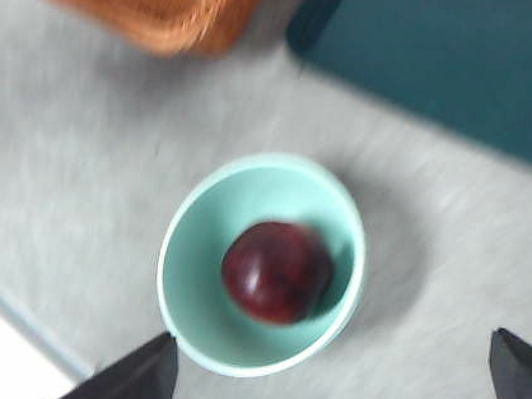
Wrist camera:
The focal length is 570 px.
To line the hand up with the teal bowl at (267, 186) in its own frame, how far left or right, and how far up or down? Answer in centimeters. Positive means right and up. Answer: (-4.1, -4.1)
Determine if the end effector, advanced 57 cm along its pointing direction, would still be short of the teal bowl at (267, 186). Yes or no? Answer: No
